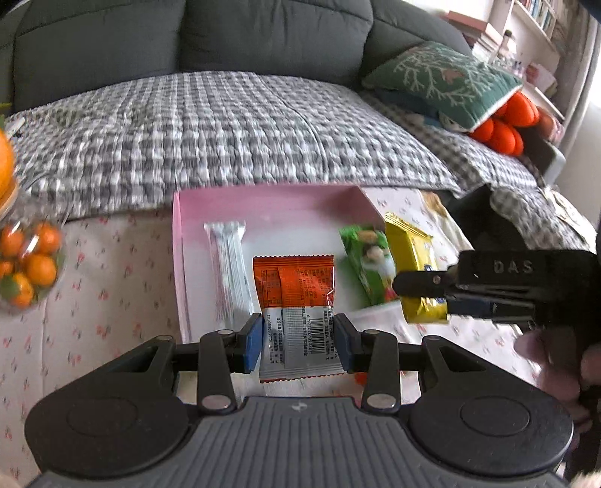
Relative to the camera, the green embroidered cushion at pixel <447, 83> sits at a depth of 55.6 cm.
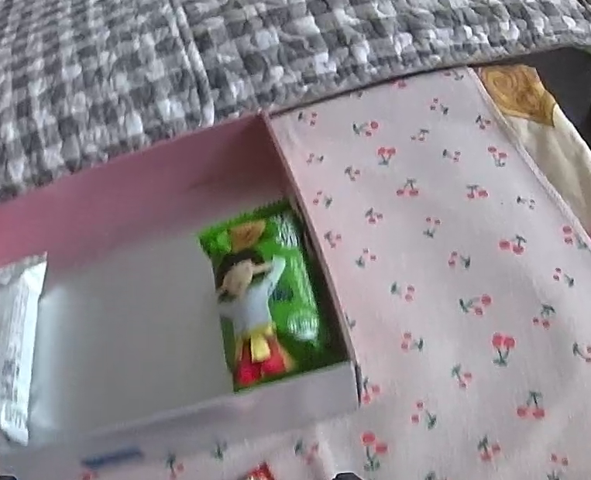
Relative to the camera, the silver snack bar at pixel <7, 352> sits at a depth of 29.5 cm.
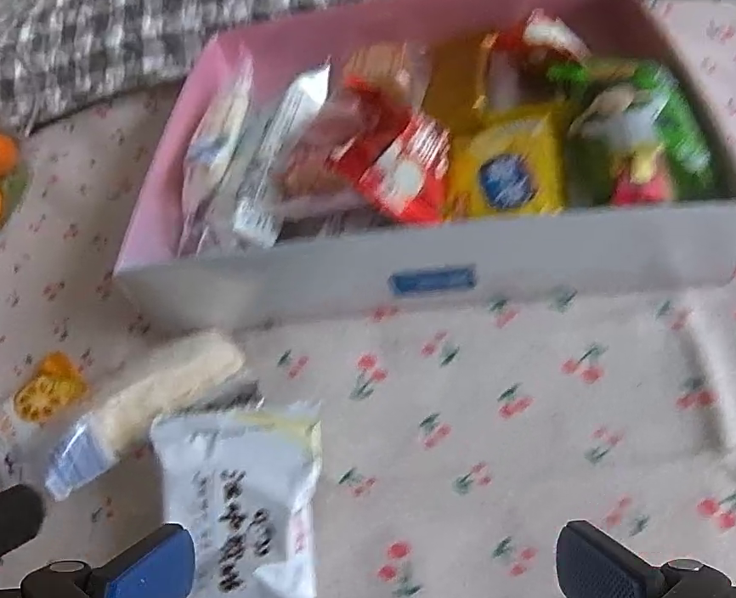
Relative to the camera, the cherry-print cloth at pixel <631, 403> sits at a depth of 20.7 cm.
